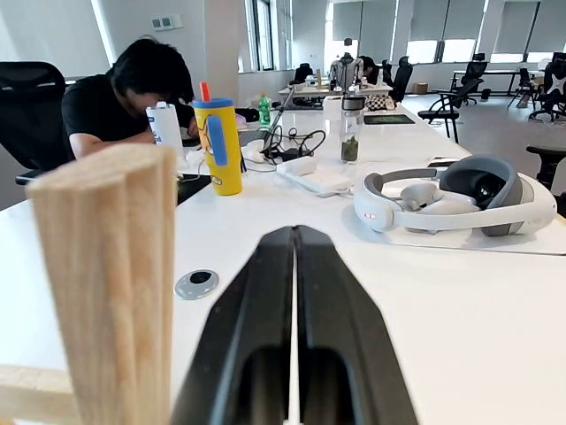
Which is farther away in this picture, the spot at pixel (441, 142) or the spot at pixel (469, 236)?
spot at pixel (441, 142)

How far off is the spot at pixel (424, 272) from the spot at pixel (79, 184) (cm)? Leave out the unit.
39.6

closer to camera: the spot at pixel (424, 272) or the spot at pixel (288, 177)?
spot at pixel (424, 272)

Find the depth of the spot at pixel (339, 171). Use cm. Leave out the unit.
75.6

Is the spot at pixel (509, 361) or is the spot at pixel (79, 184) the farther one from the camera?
spot at pixel (509, 361)

